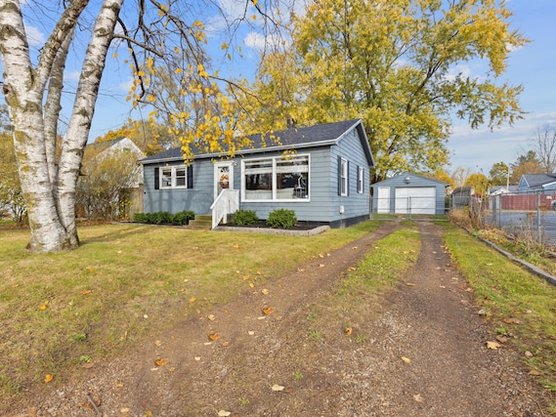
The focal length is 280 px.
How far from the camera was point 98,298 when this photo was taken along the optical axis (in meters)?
3.41

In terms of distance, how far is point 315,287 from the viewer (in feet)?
14.7

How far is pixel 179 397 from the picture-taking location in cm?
205

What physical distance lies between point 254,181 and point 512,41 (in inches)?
825

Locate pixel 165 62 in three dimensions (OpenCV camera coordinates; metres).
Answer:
(-2.31, -3.00, 5.68)

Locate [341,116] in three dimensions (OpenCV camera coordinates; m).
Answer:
(4.56, -6.68, 20.83)

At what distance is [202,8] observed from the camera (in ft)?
18.3

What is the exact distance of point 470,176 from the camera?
55.2 meters

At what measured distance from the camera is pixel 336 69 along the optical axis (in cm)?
2098

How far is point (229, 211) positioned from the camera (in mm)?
11464

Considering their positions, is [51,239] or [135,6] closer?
[51,239]

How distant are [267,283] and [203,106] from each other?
3419 millimetres

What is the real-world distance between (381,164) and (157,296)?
1948cm

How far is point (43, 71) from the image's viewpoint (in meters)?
4.64

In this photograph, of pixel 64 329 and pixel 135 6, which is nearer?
pixel 64 329

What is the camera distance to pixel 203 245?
6.86 meters

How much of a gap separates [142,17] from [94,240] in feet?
17.8

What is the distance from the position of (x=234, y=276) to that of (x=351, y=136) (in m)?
10.1

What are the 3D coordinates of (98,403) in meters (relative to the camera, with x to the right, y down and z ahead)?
(-1.29, 1.40, 1.97)

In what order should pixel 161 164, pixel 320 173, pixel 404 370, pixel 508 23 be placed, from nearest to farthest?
pixel 404 370 → pixel 320 173 → pixel 161 164 → pixel 508 23

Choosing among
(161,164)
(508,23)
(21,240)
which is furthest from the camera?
(508,23)

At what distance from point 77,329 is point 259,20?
5560mm

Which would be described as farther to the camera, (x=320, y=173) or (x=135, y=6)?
(x=320, y=173)
